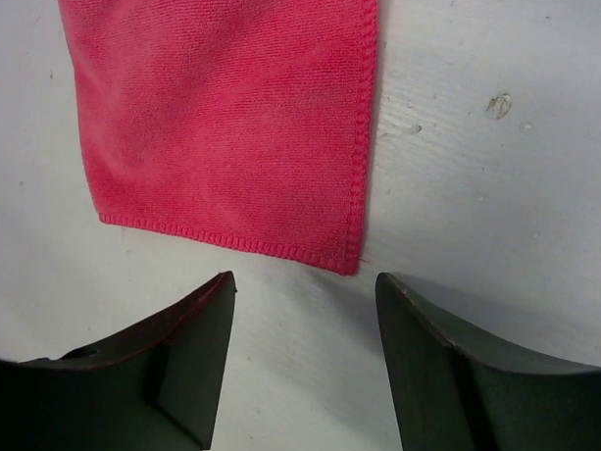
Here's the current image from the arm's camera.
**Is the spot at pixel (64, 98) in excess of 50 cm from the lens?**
no

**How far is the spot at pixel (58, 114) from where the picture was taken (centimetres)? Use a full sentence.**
From where the picture was taken, the spot at pixel (58, 114) is about 25.1 cm away.

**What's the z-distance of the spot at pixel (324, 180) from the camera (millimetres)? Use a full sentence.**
The spot at pixel (324, 180) lies at roughly 152 mm from the camera.

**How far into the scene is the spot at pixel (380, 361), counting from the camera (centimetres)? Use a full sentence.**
From the viewpoint of this photo, the spot at pixel (380, 361) is 15.2 cm away.

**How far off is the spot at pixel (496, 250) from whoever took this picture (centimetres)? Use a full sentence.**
The z-distance from the camera to the spot at pixel (496, 250) is 12.5 cm.

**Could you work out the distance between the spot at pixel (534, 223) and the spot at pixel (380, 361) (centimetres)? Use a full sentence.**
The distance separating the spot at pixel (534, 223) and the spot at pixel (380, 361) is roughly 7.7 cm.

